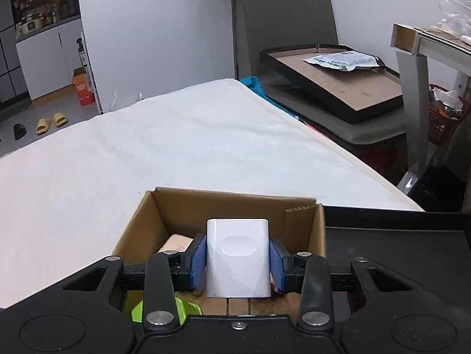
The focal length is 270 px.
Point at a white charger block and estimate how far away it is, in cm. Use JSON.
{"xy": [238, 258], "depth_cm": 12.2}
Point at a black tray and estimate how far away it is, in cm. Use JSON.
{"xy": [402, 238], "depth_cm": 28.1}
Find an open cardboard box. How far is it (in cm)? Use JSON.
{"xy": [231, 206], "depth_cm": 22.8}
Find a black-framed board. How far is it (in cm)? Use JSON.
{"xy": [334, 81], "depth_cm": 66.6}
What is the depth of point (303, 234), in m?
0.227
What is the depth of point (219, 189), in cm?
37.8
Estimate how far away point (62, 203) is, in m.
0.365
